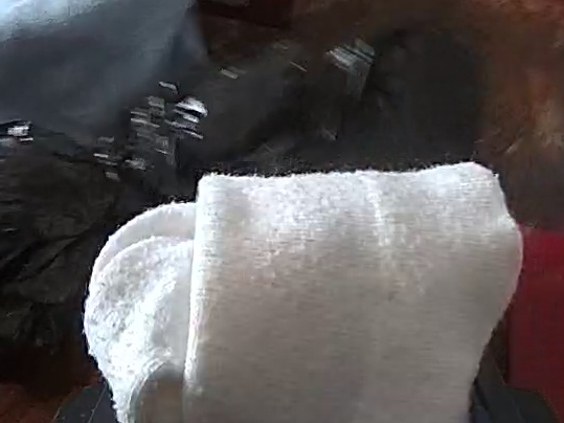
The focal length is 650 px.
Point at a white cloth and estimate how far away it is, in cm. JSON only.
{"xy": [286, 338], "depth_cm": 8.6}
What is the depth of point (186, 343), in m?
0.09
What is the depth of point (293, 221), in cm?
9.2
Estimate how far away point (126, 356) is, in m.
0.09
